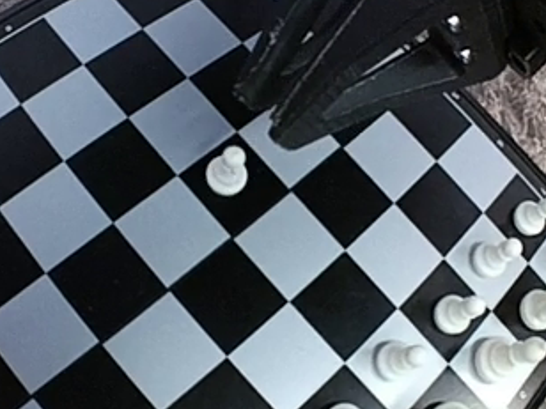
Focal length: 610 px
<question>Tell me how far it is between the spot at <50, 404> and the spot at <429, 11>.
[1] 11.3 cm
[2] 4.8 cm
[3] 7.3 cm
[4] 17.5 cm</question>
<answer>[4]</answer>
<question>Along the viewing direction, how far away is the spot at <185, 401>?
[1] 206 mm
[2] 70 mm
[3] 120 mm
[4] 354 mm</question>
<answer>[1]</answer>
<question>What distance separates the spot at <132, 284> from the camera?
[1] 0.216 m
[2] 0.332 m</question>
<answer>[1]</answer>
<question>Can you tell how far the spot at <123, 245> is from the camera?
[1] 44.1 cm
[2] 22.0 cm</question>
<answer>[2]</answer>
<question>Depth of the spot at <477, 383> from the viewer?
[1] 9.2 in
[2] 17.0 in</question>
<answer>[1]</answer>
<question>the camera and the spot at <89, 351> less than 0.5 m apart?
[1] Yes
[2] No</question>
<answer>[1]</answer>
